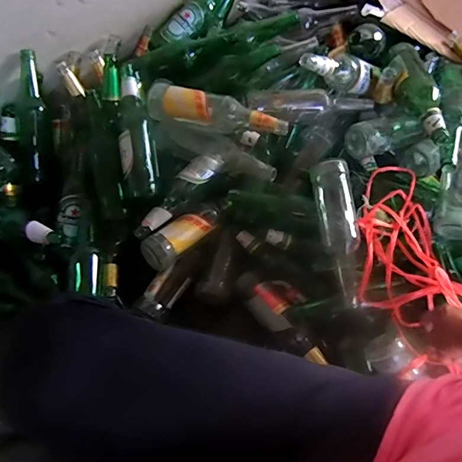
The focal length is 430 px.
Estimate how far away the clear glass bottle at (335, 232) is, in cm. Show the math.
Endpoints: (327, 159), (353, 307)
Real size ≈ 26.8 cm
Apparent size = √((353 − 327)² + (307 − 159)²) = 150 px
Distance = focal length × real size / apparent size = 430 × 26.8 / 150 = 76.8 cm
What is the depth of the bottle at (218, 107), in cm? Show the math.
Endpoints: (146, 98), (288, 129)
Real size ≈ 27.1 cm
Apparent size = √((288 − 146)² + (129 − 98)²) = 145 px
Distance = focal length × real size / apparent size = 430 × 27.1 / 145 = 80.4 cm
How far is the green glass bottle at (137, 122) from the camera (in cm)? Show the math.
Endpoints: (126, 63), (145, 197)
Real size ≈ 26.3 cm
Apparent size = √((145 − 126)² + (197 − 63)²) = 135 px
Distance = focal length × real size / apparent size = 430 × 26.3 / 135 = 83.8 cm
